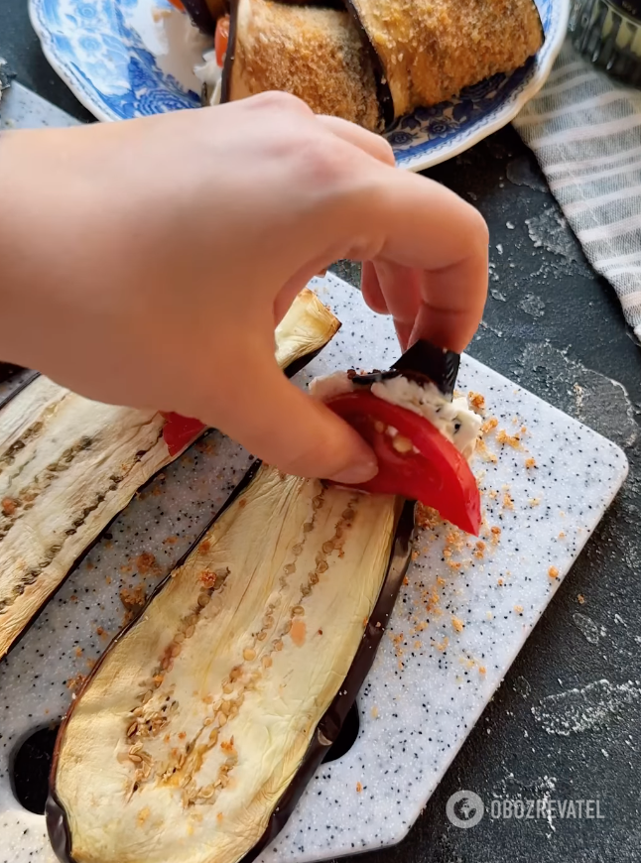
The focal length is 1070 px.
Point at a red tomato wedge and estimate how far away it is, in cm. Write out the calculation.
Pixel: (410, 465)
Opposite edges: (338, 396), (479, 521)
Size in the image = sqrt((479 - 338)**2 + (521 - 396)**2) = 188 px
Physical size ~ 5.3 cm
Depth = focal length * physical size / size in the image = 1070 * 5.3 / 188 = 30.2 cm
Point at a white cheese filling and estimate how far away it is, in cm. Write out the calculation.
Pixel: (415, 402)
Opposite edges: (316, 378), (480, 426)
Size in the image = sqrt((480 - 316)**2 + (426 - 378)**2) = 171 px
Physical size ~ 4.8 cm
Depth = focal length * physical size / size in the image = 1070 * 4.8 / 171 = 30.0 cm
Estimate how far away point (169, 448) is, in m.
0.327
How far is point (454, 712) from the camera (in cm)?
30.0
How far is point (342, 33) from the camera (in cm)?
40.1
